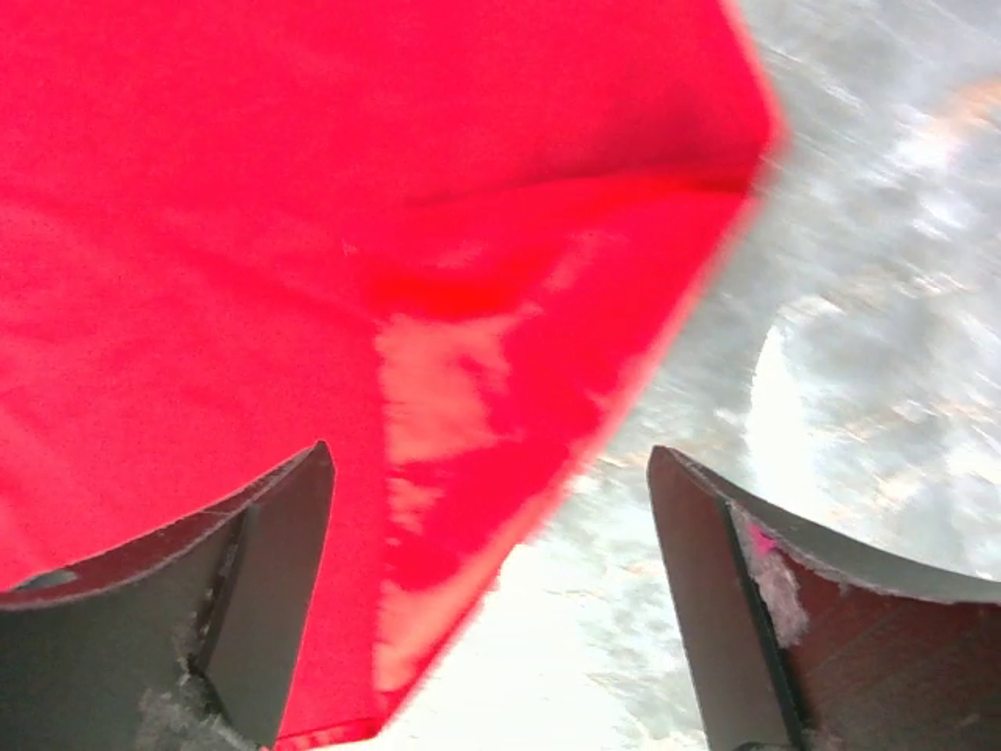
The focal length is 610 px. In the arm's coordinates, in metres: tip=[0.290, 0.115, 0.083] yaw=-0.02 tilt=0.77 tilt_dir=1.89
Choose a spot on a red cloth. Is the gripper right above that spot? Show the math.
Red cloth: pixel (409, 233)
Spot straight below the gripper: (552, 406)
Gap right in the image: about -0.053 m
Gap up in the image: about 0.061 m
Image right, in the arm's axes = (cos(yaw), sin(yaw)) = (cos(-0.02), sin(-0.02)) = (1.000, -0.020)
Image up, in the arm's axes = (-sin(yaw), cos(yaw)) = (0.020, 1.000)
Move = gap right * image right + gap up * image up = -0.053 * (1.000, -0.020) + 0.061 * (0.020, 1.000) = (-0.052, 0.062) m
Goal = tip + move = (0.290, 0.115) + (-0.052, 0.062) = (0.238, 0.177) m
Distance to move = sqrt((-0.052)^2 + 0.062^2) = 0.081 m
Lined up (within 0.02 m)? 0.081 >= 0.02, so no
